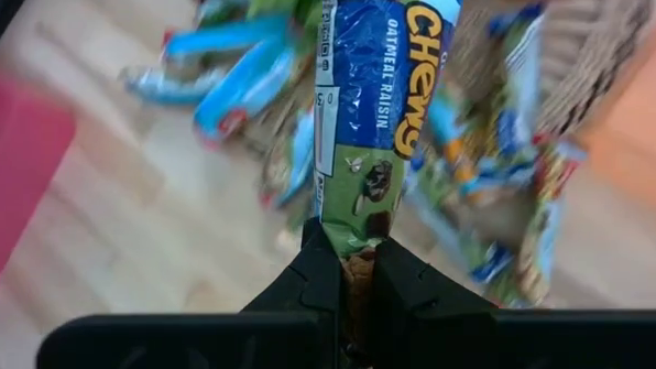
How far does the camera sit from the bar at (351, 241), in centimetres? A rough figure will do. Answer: 9
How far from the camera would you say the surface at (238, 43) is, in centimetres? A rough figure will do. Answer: 31
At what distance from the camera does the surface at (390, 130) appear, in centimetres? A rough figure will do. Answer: 8
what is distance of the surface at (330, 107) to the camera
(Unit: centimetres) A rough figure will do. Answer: 8
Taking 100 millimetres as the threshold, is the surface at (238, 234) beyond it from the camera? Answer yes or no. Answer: Yes.
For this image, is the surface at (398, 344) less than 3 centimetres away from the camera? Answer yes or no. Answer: No.
